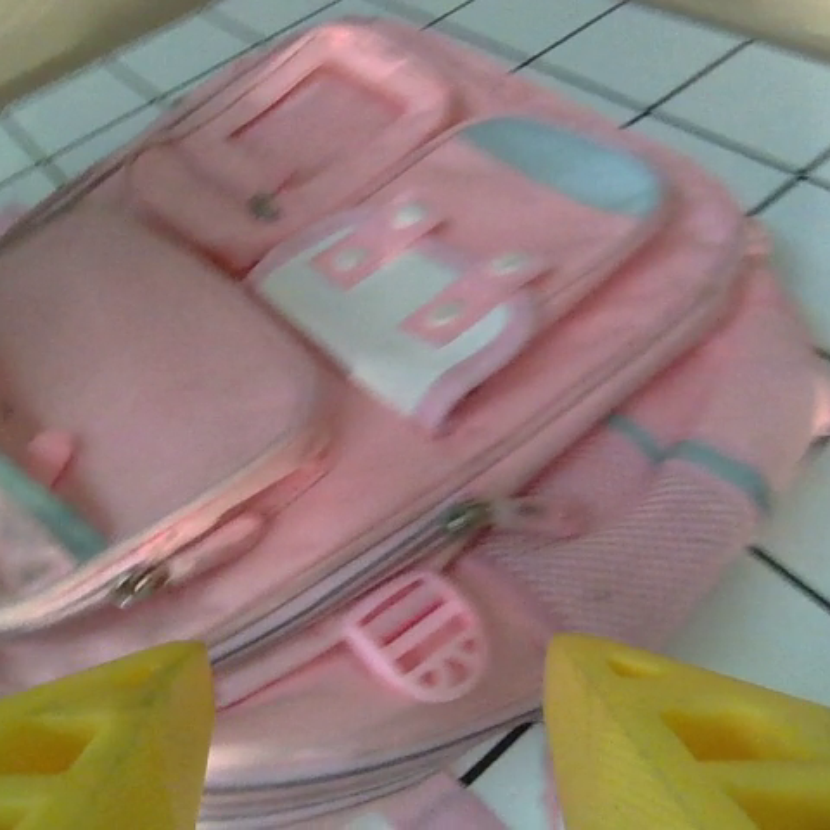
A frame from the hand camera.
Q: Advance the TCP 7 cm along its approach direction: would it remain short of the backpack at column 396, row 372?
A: Yes
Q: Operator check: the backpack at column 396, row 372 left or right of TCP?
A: right
